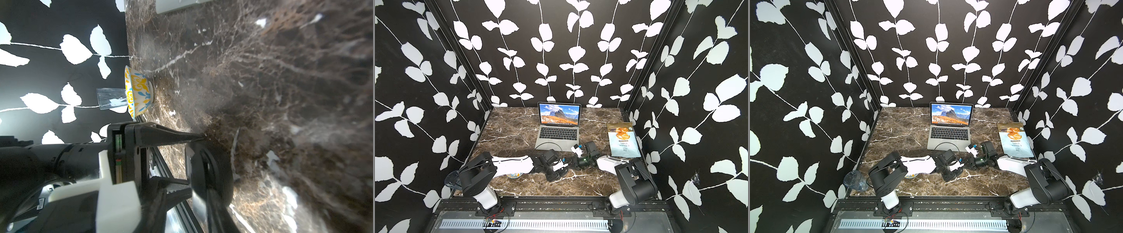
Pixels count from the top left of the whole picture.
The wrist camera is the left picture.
Which of the yellow-and-blue patterned bowl at <138, 93> and the surface at <249, 96> is at the front, depth-wise?

The surface at <249, 96>.

How far apart, point to point, are the surface at <195, 109> and the surface at <274, 100>? Measure in mm.

100 mm.

What depth does the camera see the surface at <198, 139> at? Measure in mm.

160 mm.

how far behind the surface at <212, 34>, depth-wise, is the surface at <195, 109>? Measure in mm.

47 mm.

distance camera the surface at <105, 172>
Measure in mm.

96 mm.

What's the length of the vector from the surface at <249, 96> to the yellow-and-blue patterned bowl at <138, 93>? Measure in mm.

237 mm.

How far away from the viewer does the surface at <274, 100> sit? Measure in mm.

90 mm.

What's the distance from my viewpoint to the surface at <291, 142>? Measure in mm.

85 mm.

